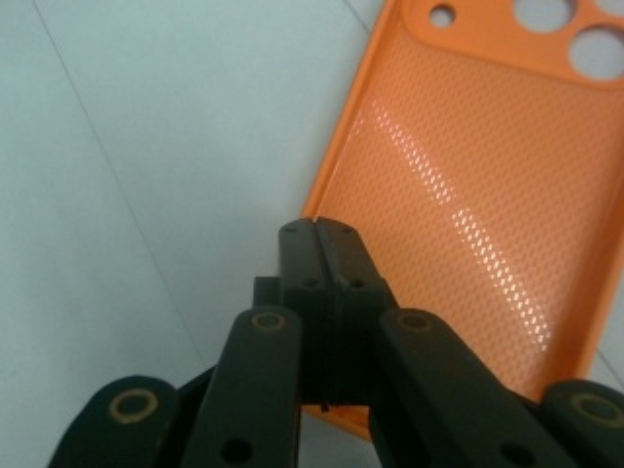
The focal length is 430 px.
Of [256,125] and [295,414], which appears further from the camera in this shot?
[256,125]

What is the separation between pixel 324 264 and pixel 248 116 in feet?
0.220

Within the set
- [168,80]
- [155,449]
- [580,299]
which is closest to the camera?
[155,449]

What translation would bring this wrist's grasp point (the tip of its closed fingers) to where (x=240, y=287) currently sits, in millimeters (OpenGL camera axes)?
(-20, -9, -9)

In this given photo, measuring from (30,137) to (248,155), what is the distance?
79 millimetres

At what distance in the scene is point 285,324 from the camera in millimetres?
69

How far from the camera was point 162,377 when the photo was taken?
120 mm

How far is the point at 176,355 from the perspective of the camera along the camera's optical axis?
0.395ft

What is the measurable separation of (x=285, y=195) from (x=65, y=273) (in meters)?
0.074

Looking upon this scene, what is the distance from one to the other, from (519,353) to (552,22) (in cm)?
9.4

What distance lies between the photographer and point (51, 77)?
14.1 centimetres

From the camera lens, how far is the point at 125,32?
141mm

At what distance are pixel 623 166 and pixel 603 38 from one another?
0.125 ft

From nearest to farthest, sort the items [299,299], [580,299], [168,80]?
[299,299], [580,299], [168,80]

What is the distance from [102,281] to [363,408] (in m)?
0.085

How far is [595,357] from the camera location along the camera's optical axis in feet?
0.364

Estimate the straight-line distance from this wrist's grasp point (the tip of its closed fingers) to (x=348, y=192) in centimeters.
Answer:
2.4

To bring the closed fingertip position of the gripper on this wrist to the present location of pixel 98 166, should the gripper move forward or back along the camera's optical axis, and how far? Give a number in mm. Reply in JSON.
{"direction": "forward", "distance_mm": 21}

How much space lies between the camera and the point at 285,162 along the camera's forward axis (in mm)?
128

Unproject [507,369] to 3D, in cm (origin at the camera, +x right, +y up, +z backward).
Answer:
(5.0, -3.5, -11.2)

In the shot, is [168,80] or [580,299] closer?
[580,299]

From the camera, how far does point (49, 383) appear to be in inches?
4.80

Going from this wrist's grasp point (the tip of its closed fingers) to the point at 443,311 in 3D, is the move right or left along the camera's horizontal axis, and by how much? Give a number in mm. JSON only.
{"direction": "right", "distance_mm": 36}

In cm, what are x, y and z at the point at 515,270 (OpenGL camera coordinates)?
(5.3, -1.0, -11.6)

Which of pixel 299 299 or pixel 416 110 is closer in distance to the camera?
pixel 299 299

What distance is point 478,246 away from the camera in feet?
0.388

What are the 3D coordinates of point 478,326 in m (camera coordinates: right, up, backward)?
(0.043, -0.024, -0.115)
